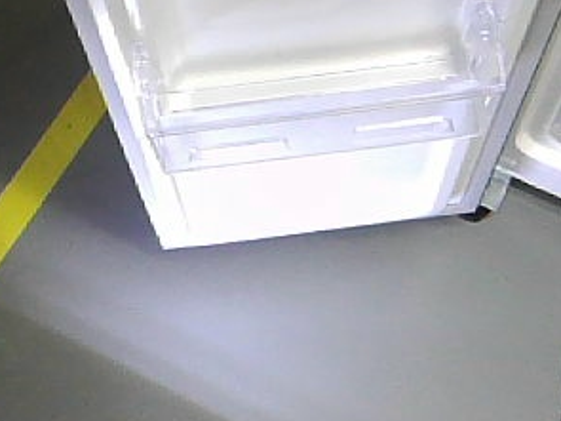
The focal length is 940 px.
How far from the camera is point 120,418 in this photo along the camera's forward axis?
1097 mm

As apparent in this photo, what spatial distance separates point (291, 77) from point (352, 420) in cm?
45.6

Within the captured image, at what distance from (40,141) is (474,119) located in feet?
2.194

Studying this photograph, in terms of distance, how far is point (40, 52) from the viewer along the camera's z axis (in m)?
1.307

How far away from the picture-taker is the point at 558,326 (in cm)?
112.7

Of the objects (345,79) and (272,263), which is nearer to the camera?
(345,79)

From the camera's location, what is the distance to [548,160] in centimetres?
110.6

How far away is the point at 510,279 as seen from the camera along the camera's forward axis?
3.765 feet

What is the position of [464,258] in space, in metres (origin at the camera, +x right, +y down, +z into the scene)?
(0.229, 0.059, 1.159)

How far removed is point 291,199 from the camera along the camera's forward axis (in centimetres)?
100.1

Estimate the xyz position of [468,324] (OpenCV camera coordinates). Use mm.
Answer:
(225, 135, 1123)

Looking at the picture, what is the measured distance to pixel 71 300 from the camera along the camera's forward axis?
3.803 ft

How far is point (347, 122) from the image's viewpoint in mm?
760

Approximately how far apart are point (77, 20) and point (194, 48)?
0.355ft

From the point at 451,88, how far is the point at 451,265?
0.439 metres

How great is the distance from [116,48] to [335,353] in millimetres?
547

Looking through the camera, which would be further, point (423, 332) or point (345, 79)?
point (423, 332)

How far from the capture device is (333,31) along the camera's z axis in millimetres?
765

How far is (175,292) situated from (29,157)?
0.889ft

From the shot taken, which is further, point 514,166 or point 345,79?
point 514,166

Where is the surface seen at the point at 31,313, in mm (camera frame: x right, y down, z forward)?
(-296, 124, 1154)
